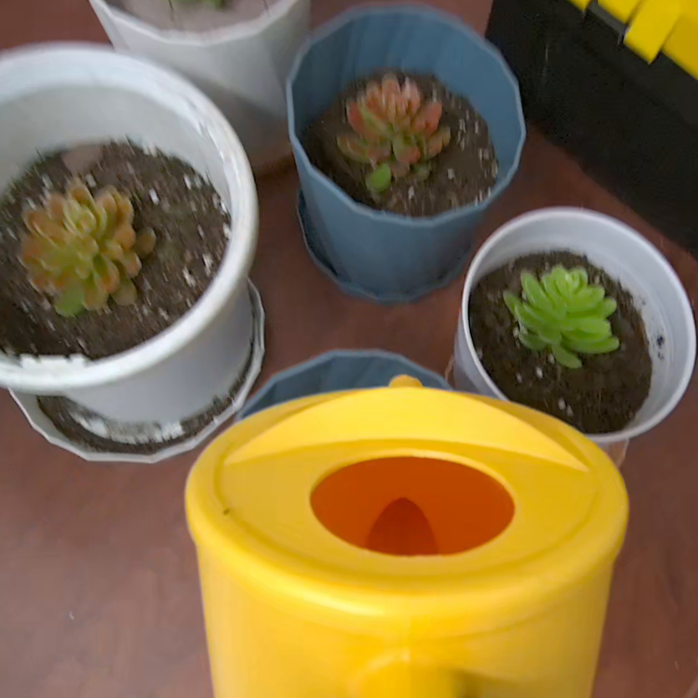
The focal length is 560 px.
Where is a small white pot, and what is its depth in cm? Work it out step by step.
Pixel: (43, 97)
Opposite edges: (26, 392), (119, 53)
Size in pixels = √((119 - 26)² + (392 - 53)²) = 352 px
Real size ≈ 17.1 cm
Distance = focal length × real size / size in pixels = 560 × 17.1 / 352 = 27.2 cm
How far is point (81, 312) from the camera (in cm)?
29.8
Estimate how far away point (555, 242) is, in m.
0.342
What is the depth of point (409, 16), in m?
0.341
